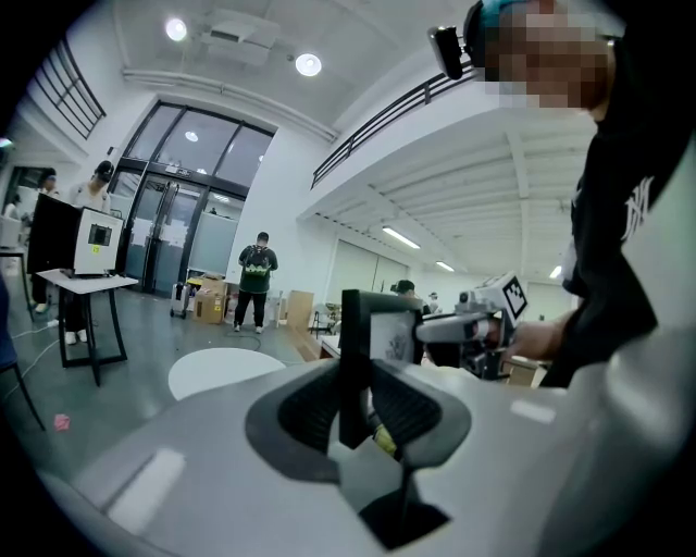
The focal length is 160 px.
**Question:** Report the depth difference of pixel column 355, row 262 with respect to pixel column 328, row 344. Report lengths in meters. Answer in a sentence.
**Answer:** With pixel column 328, row 344 set to zero depth, pixel column 355, row 262 sits at 3.39 meters.

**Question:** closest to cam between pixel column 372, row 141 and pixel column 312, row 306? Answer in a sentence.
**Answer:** Checking pixel column 372, row 141 against pixel column 312, row 306, the one with less depth is pixel column 372, row 141.

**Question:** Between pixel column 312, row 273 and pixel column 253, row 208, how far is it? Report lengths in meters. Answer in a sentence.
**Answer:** Measured point to point, pixel column 253, row 208 and pixel column 312, row 273 are 2.05 meters apart.

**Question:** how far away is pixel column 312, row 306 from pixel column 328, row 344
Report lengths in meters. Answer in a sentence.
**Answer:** Pixel column 312, row 306 lies at a distance from pixel column 328, row 344 of about 2.61 meters.

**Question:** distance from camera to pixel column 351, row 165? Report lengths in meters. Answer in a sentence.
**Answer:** Relative to the camera, pixel column 351, row 165 sits at a depth of 1.97 meters.

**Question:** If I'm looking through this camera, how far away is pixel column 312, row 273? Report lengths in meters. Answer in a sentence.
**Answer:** Looking through the camera, pixel column 312, row 273 is about 4.05 meters away.

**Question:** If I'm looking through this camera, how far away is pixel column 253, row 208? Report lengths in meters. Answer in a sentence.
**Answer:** Along the camera's viewing axis, pixel column 253, row 208 is 3.09 meters out.

